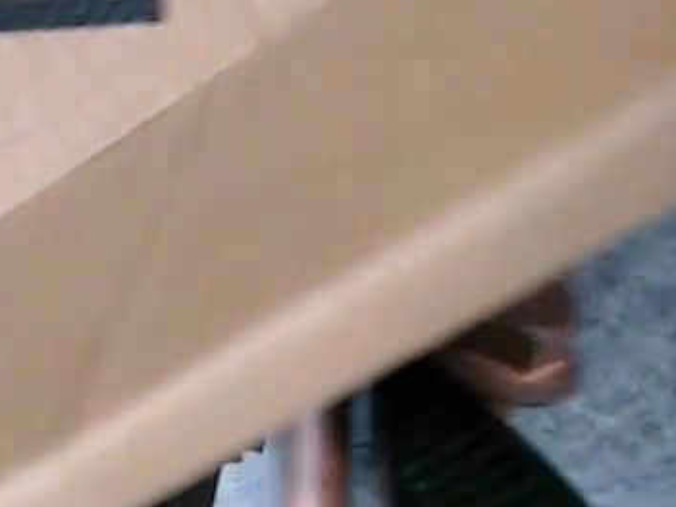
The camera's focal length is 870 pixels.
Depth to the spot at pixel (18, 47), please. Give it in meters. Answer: 0.098 meters or so.
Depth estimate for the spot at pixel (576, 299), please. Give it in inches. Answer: I'd say 4.4 inches.
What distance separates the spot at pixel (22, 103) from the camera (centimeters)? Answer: That's 10.1 centimeters.
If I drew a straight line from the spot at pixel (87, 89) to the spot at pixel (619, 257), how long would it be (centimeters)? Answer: That's roughly 6.8 centimeters.
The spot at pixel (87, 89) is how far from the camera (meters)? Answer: Its depth is about 0.101 meters.
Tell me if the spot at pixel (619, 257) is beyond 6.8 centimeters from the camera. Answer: Yes.
